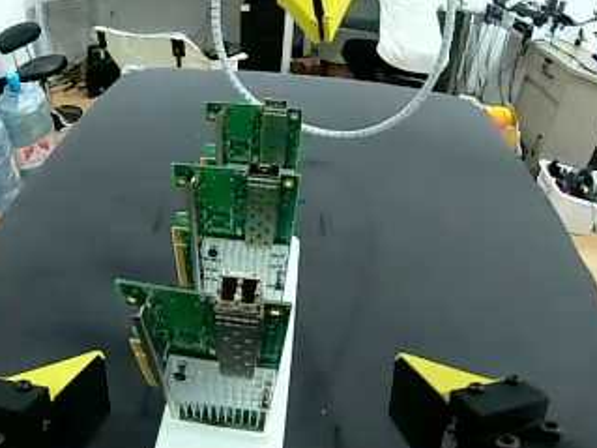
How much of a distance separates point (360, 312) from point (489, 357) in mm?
123

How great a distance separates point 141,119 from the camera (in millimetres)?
526

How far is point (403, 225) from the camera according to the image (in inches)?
16.22

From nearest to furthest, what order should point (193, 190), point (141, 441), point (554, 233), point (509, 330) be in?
point (193, 190), point (141, 441), point (509, 330), point (554, 233)

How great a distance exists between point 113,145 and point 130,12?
2.802m

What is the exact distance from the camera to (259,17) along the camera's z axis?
2.106 meters

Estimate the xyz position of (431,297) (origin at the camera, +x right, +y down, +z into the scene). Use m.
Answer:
(0.122, 0.066, 0.342)

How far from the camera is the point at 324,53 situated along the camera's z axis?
2435mm

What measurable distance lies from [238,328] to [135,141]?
0.426 m

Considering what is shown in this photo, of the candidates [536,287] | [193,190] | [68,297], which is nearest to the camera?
[193,190]

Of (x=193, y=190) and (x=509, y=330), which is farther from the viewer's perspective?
(x=509, y=330)

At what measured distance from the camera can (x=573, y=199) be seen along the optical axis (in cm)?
154.6

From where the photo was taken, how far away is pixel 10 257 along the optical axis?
305mm

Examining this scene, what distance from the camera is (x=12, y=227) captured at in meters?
0.334

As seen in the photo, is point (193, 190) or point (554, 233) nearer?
point (193, 190)

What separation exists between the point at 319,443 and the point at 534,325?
23.8cm

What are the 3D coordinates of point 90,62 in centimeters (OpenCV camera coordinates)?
(-134.8, -107.4, 218.7)

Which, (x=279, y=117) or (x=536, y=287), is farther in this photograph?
(x=536, y=287)

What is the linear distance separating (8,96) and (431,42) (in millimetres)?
2070

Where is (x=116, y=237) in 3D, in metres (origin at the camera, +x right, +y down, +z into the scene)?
(-0.173, 0.013, 0.350)

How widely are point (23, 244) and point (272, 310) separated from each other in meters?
0.318

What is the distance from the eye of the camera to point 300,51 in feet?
7.722

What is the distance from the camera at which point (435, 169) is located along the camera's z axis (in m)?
0.506
